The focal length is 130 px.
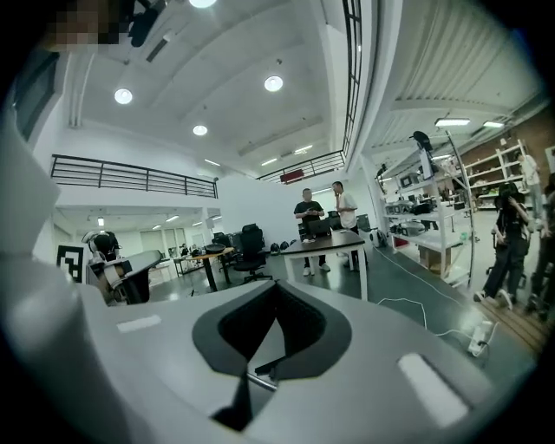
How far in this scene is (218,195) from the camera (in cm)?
551.5

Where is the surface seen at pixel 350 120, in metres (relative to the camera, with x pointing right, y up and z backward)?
(2.045, 2.716, -2.906)

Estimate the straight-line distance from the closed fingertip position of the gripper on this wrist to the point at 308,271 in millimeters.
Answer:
2480

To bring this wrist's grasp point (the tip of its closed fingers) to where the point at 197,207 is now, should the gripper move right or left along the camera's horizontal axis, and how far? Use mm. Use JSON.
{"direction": "left", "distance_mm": 3112}

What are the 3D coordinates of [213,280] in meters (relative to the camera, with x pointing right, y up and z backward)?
(-1.246, -1.240, -2.280)

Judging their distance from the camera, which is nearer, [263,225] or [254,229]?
[254,229]

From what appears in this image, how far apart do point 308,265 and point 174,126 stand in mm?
6739

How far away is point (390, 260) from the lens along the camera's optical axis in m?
1.782

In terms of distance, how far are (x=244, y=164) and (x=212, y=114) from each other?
168.01 inches

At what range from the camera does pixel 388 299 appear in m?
0.988

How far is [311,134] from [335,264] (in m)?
7.149

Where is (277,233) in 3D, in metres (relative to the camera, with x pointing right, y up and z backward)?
(0.011, -0.569, -4.484)

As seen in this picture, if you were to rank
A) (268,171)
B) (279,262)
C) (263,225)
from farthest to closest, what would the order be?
(268,171)
(263,225)
(279,262)

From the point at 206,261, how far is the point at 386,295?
2.818 m

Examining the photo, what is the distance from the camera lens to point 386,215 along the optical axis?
2371 mm

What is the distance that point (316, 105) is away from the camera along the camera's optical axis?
4.561 meters

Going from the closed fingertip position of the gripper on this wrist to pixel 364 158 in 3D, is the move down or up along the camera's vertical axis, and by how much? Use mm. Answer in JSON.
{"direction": "up", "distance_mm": 1498}

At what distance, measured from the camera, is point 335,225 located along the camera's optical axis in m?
2.989

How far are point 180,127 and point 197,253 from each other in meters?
5.396

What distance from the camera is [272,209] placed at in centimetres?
460.7

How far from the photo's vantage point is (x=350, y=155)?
3471 mm

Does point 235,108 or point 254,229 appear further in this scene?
point 235,108

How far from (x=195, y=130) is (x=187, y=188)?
2242 mm

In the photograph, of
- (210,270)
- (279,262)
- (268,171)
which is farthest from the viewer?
(268,171)

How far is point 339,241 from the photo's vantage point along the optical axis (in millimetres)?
1235

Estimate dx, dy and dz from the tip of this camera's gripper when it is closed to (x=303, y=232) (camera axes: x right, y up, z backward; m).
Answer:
(0.373, -0.173, -1.755)

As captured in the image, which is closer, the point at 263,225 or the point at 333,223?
the point at 333,223
